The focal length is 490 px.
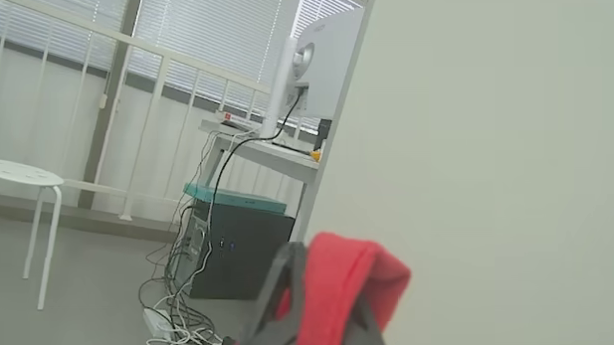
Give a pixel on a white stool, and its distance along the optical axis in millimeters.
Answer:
[13,172], 1484 millimeters

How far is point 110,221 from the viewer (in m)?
2.594

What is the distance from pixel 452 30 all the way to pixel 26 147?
223.1 centimetres

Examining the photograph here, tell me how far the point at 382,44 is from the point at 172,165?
6.338 ft

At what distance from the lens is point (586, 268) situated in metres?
0.622

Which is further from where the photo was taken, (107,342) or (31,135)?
(31,135)

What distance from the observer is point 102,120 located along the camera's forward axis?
2.535 metres

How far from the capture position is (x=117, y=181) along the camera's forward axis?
2.619 metres

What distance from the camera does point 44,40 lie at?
2.366 metres

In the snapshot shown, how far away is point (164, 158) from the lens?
8.905 feet

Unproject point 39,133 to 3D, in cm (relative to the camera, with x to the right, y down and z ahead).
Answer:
(-132.7, -19.0, 241.8)

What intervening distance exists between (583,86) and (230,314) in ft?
5.279

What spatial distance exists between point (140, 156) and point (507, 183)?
2265 mm

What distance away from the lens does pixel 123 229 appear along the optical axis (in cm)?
264.4

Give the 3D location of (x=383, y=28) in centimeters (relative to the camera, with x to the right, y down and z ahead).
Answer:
(15.9, -30.4, 106.5)

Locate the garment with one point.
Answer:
[323,330]

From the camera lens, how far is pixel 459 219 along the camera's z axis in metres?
0.792

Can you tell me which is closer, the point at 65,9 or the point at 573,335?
the point at 573,335

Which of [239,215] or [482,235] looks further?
[239,215]
